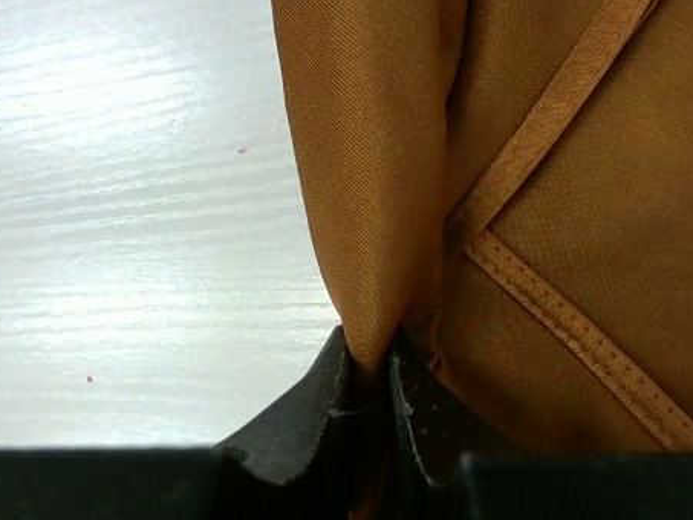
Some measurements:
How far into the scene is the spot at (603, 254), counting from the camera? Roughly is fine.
13 cm
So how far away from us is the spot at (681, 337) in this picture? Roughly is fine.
12 cm
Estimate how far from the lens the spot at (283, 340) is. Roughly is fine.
17 cm
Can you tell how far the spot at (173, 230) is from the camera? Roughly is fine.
18 cm
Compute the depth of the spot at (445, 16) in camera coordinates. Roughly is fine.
14 cm
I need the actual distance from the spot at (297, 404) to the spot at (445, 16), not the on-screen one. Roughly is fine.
9 cm
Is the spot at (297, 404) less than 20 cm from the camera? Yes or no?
Yes
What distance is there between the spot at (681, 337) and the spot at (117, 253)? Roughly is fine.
16 cm
